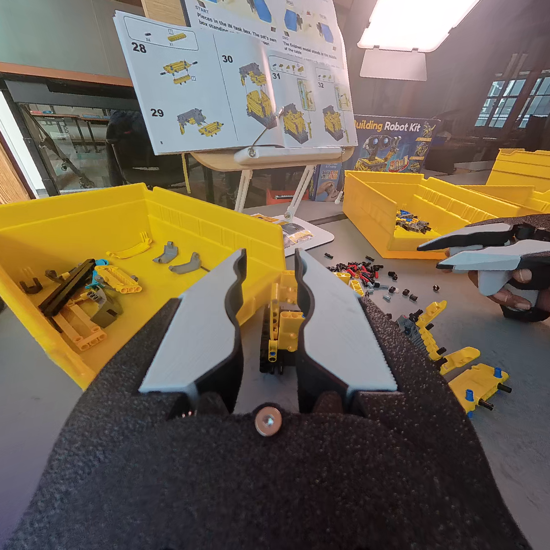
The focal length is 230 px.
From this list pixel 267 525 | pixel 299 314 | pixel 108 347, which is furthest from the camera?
pixel 108 347

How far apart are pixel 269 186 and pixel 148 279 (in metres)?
0.575

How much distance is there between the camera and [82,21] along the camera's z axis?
2.324 m

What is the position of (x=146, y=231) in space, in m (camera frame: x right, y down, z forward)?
(-0.228, -0.077, 0.410)

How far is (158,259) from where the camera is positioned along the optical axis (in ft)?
1.166

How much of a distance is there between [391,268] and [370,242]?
9.0 cm

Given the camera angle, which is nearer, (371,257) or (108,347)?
(108,347)

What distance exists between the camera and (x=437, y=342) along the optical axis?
0.868 feet

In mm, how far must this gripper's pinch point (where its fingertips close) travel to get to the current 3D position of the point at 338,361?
94

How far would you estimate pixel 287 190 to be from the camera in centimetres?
92.0

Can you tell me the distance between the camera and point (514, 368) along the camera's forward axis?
240 millimetres

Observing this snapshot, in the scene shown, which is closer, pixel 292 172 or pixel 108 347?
pixel 108 347

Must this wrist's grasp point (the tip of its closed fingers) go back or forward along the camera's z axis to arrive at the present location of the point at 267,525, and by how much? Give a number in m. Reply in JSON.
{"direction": "back", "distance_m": 0.114}

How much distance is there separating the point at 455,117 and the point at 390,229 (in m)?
1.515

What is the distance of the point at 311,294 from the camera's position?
98 millimetres

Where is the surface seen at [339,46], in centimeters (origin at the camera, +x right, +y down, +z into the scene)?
(11.4, -40.0, 40.5)

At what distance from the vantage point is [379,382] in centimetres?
6.4

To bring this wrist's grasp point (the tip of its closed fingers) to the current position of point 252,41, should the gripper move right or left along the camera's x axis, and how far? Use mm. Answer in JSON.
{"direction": "left", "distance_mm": 29}

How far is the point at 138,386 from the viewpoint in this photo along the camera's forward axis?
0.063 meters

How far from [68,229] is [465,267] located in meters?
0.493

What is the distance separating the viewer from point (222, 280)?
0.105m

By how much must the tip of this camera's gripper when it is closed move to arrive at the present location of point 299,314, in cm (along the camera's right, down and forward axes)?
(2.0, 4.7, 3.5)

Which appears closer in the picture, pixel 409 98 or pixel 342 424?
pixel 342 424

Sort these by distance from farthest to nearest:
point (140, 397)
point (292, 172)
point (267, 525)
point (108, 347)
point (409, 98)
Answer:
point (292, 172)
point (409, 98)
point (108, 347)
point (140, 397)
point (267, 525)

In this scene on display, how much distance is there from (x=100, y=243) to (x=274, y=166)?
0.292m

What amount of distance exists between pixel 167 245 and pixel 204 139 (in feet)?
0.602

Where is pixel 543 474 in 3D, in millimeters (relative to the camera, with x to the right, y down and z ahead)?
(193, 143, 166)
